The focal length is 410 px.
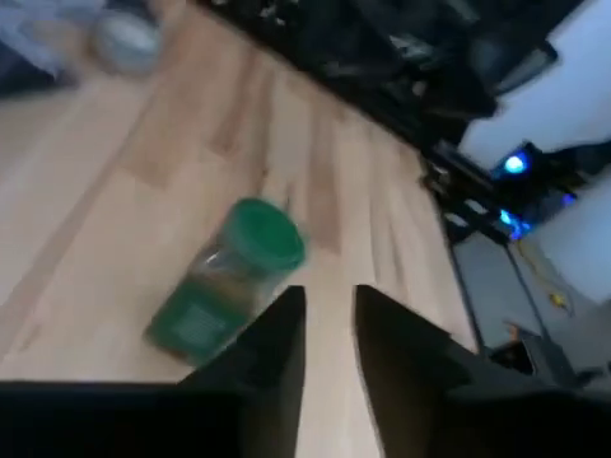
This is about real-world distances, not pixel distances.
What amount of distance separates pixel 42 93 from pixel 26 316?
0.196 metres

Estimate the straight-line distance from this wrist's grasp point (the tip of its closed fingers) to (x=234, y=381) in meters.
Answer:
0.054

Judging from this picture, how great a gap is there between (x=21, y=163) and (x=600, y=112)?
7.002 ft

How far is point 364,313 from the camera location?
85 millimetres

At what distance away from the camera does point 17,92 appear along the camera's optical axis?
296 mm

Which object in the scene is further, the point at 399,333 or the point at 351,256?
the point at 351,256

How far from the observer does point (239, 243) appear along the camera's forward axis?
0.636 ft

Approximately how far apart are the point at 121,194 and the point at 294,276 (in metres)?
0.159

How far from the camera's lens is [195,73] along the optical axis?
47.8 centimetres

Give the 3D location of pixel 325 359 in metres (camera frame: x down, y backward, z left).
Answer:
(0.104, -0.327, -0.015)

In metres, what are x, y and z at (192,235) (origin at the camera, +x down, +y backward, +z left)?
(0.006, -0.323, 0.090)

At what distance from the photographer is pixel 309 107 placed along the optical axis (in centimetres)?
61.1

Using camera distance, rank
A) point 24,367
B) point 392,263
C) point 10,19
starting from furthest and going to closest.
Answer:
1. point 392,263
2. point 10,19
3. point 24,367

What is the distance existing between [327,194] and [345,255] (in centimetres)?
9.0

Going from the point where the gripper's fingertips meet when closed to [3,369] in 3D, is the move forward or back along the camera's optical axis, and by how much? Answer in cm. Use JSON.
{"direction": "forward", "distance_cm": 8.5}

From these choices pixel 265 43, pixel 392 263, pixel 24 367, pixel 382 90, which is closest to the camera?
pixel 24 367

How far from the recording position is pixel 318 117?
606 millimetres

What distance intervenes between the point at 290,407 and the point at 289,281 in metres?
0.290

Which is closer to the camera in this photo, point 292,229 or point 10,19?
point 292,229

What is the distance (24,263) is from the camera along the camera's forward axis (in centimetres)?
23.2

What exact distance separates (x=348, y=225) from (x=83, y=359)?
31.2cm

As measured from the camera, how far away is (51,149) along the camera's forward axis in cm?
29.0

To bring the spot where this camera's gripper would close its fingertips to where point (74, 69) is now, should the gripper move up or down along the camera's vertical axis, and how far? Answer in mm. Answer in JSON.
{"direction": "up", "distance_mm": 164}

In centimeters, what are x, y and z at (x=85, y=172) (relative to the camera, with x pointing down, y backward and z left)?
(-4.2, -29.7, 16.4)

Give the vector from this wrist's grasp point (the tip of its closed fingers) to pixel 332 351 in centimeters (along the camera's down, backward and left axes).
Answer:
(8.0, -22.7, -1.8)

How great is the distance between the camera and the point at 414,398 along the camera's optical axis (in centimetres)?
6.2

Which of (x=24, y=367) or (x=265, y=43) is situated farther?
(x=265, y=43)
